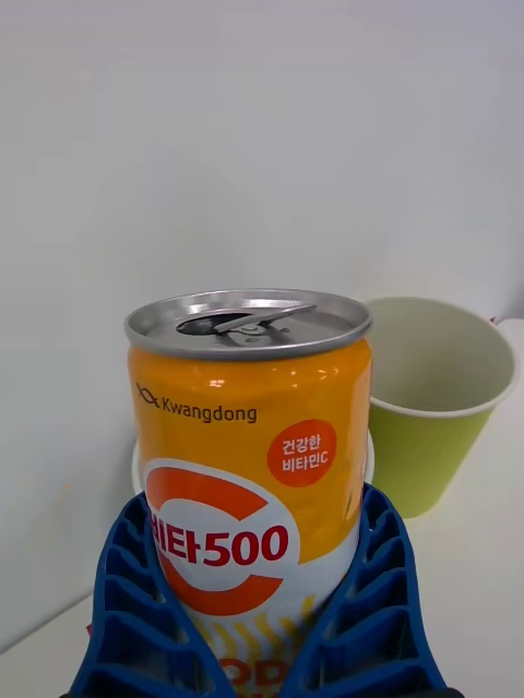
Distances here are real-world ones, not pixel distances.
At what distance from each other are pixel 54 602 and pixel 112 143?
1.574 ft

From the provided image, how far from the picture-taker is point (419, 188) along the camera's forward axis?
510 millimetres

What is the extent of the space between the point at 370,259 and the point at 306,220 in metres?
0.12

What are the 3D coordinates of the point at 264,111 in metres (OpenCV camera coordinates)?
(0.004, -0.199, 0.355)

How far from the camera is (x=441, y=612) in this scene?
0.47 metres

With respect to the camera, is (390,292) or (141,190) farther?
(390,292)

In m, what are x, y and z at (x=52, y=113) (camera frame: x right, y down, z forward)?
(-0.131, -0.150, 0.269)

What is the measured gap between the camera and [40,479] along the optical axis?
1.260ft

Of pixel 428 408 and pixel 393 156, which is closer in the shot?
pixel 393 156

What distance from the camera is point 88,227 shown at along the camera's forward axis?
0.31 metres

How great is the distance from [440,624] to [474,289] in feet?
1.67

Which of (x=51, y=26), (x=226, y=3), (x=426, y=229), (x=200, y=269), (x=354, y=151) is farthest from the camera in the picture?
(x=426, y=229)

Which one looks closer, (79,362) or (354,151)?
(79,362)

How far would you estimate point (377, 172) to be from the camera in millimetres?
458

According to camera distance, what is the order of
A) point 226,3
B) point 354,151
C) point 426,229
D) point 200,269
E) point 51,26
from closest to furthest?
point 51,26 < point 226,3 < point 200,269 < point 354,151 < point 426,229

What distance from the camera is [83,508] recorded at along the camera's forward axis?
17.08 inches

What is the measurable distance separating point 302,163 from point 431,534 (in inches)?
18.40

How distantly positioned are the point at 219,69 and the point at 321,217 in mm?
171

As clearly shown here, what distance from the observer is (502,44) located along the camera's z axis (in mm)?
475

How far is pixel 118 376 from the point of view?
385mm

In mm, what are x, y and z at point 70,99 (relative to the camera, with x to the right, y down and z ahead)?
(-121, -161, 271)

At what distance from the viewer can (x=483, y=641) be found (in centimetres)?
44.7

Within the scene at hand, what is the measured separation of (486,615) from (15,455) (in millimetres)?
508
